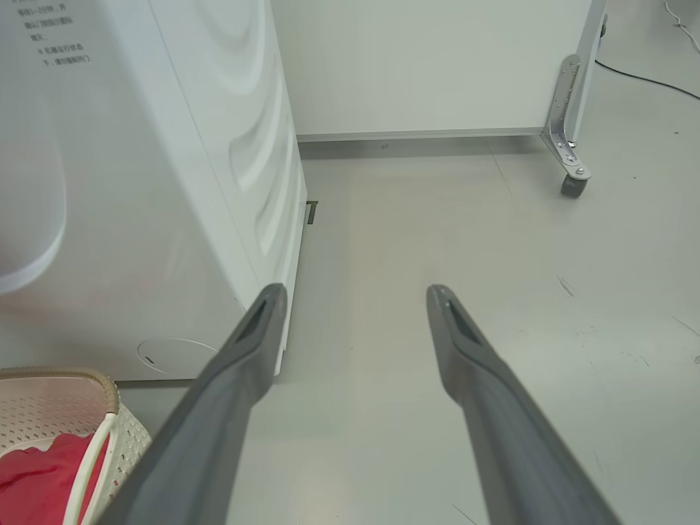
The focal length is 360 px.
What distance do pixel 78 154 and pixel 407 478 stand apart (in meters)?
0.43

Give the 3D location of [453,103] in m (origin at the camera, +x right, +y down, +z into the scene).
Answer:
(0.219, -0.338, 0.764)

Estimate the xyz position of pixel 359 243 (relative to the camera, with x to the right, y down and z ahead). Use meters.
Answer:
(0.017, -0.036, 0.672)

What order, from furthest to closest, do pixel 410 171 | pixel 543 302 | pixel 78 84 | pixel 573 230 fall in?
pixel 410 171, pixel 573 230, pixel 543 302, pixel 78 84

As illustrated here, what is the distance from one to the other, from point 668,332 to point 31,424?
0.84 metres

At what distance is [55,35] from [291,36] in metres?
0.59

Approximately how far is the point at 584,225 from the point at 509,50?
1.185 feet

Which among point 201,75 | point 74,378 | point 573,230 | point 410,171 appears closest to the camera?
point 201,75

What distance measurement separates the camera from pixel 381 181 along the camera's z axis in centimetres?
81.3

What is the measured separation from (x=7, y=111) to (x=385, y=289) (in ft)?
1.60

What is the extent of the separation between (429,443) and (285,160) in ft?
1.44

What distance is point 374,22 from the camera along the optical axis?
65.3 cm

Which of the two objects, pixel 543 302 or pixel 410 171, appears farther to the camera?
pixel 410 171

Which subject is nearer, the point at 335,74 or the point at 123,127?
the point at 123,127

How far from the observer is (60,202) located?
0.848 ft

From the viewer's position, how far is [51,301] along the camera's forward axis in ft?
1.10

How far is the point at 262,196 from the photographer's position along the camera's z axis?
1.403 ft

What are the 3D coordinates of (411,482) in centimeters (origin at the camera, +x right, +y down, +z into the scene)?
(6.7, 24.1, 39.3)

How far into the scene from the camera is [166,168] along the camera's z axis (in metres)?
0.23

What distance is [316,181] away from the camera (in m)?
0.83

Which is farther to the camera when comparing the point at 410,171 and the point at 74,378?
the point at 410,171

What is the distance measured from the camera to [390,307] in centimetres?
56.6

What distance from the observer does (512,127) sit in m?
0.80
